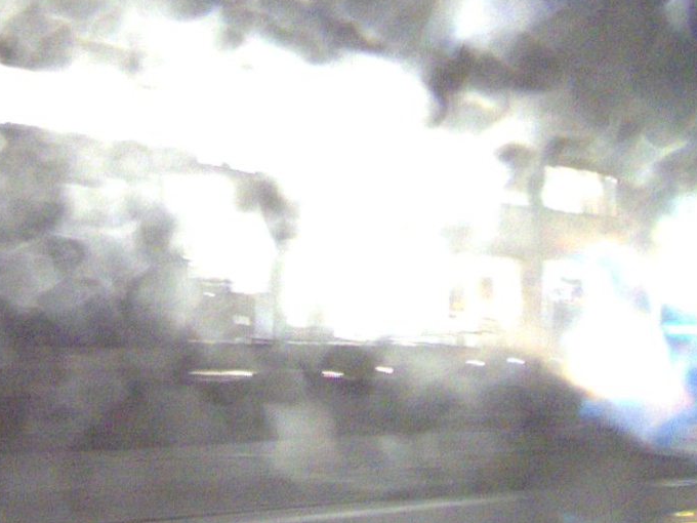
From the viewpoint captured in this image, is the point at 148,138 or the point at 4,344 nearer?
the point at 4,344

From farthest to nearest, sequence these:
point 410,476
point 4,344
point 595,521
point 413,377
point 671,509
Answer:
1. point 413,377
2. point 4,344
3. point 410,476
4. point 671,509
5. point 595,521

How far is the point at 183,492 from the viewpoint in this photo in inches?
393

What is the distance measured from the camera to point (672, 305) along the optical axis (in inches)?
1479

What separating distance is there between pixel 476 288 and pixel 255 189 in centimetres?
919

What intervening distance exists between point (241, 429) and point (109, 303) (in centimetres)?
687

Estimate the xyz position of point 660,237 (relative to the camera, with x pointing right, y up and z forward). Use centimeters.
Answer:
(1019, 67, 3771)

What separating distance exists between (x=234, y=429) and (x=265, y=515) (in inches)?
279

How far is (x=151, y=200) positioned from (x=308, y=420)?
7484 millimetres

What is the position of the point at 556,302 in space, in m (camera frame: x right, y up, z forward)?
(6.44, -1.31, 35.10)

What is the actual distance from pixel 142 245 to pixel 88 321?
2.24 m

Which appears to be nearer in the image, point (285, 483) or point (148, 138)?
point (285, 483)

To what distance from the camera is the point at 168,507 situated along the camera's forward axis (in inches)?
366

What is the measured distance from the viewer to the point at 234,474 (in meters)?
11.4

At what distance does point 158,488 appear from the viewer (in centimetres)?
1011

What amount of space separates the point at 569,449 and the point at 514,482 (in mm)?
2230

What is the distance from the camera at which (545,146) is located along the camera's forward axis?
3501cm

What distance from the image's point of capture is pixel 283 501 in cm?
984

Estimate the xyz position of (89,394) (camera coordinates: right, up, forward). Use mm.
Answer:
(-4341, -2141, 16596)

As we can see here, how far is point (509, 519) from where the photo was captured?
9.30 m

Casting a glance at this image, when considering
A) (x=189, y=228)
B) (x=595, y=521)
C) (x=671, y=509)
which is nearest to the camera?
(x=595, y=521)

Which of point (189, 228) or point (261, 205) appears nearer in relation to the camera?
point (189, 228)

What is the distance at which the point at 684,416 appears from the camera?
18.5 metres
